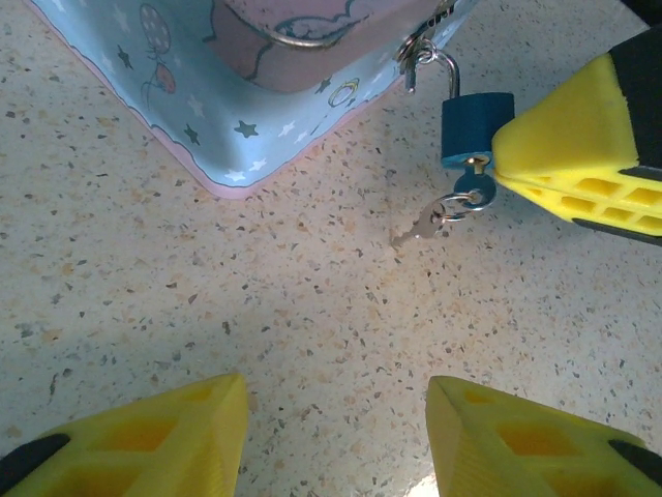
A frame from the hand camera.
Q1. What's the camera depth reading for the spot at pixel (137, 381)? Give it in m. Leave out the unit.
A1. 0.115

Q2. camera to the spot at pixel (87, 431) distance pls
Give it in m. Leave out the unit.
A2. 0.066

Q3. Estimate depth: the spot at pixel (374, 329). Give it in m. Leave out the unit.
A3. 0.150

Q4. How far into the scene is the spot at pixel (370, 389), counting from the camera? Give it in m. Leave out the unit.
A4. 0.141

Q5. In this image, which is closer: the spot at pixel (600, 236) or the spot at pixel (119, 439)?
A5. spot at pixel (119, 439)

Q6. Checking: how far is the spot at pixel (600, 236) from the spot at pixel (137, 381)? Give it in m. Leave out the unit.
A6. 0.240

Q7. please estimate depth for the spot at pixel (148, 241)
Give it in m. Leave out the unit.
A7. 0.131

